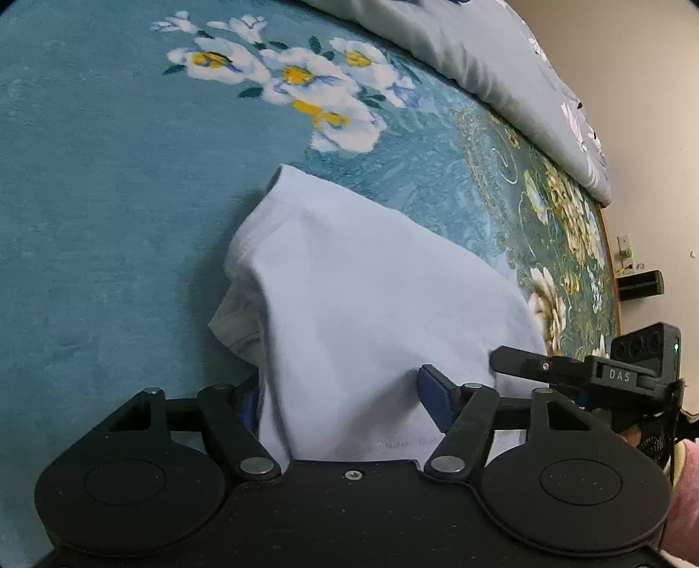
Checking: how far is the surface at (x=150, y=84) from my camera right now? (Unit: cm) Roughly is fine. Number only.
13
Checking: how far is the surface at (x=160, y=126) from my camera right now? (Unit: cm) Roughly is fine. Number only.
13
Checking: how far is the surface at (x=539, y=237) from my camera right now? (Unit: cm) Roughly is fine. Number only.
40
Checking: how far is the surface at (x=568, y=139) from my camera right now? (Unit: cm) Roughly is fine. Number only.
53
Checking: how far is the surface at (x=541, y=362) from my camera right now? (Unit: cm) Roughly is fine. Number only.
19
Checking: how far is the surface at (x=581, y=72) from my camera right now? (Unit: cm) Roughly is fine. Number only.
155
